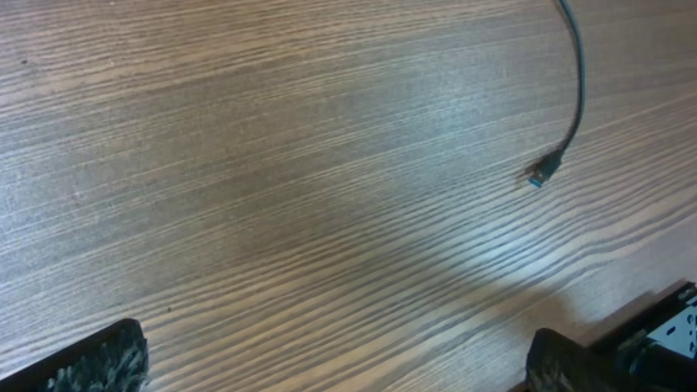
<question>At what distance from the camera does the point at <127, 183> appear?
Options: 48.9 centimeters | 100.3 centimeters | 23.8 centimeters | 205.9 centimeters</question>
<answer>23.8 centimeters</answer>
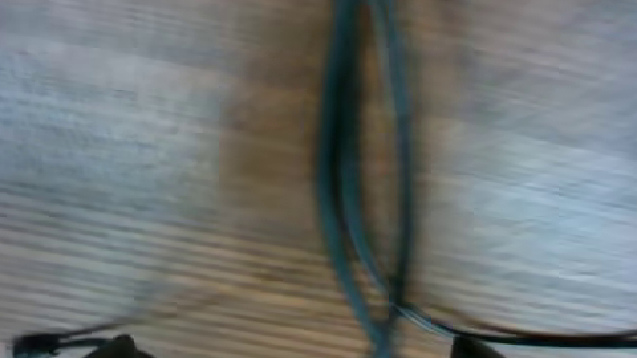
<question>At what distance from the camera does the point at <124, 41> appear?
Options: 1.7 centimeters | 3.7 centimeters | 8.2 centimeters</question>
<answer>8.2 centimeters</answer>
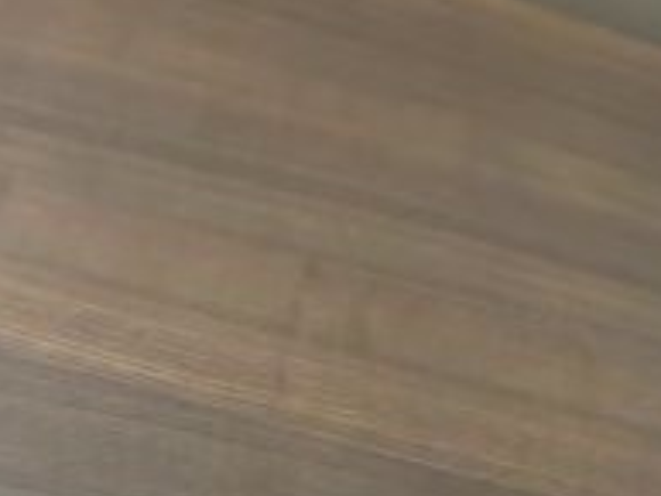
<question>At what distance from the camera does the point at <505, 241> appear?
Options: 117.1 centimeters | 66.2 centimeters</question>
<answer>66.2 centimeters</answer>
